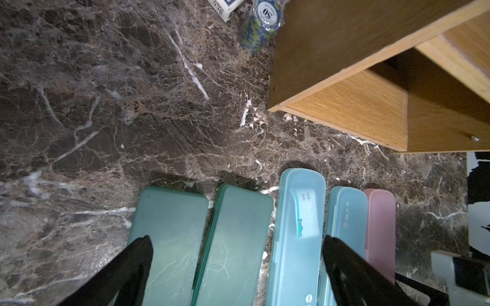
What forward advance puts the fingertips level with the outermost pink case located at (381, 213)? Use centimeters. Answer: Estimated 15.8 centimeters.
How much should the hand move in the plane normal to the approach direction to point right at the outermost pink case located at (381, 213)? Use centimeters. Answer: Move the gripper 24.7 centimeters to the right and 14.2 centimeters down.
